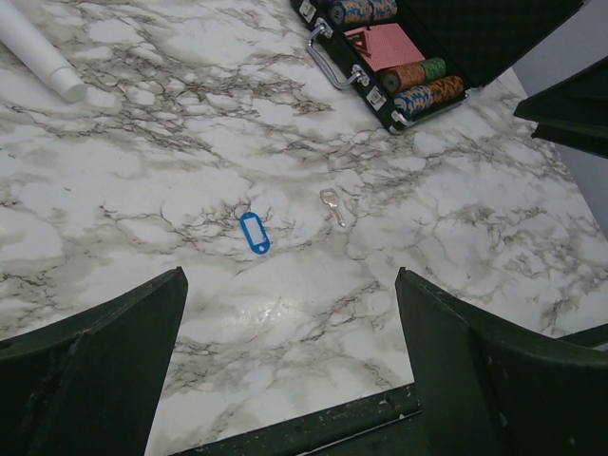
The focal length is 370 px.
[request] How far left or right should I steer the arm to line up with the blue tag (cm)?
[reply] 5 to the left
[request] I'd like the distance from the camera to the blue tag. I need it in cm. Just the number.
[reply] 40
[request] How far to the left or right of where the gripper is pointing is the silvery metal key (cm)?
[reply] 4 to the right
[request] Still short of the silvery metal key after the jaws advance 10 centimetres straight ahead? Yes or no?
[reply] Yes.
